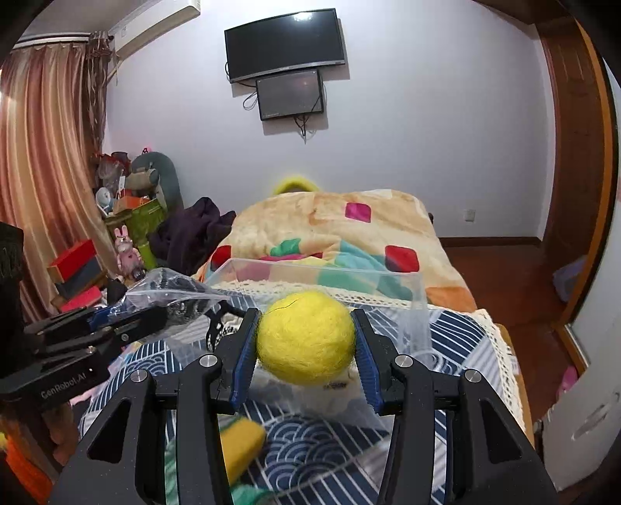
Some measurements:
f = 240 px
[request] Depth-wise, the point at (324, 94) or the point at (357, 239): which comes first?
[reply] the point at (357, 239)
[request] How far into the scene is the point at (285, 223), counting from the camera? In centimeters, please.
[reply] 75.3 cm
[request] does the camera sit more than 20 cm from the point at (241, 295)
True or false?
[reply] true
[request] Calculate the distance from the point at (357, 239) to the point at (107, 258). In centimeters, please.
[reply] 175.5 cm
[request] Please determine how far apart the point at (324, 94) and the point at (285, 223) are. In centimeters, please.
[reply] 101.1 cm
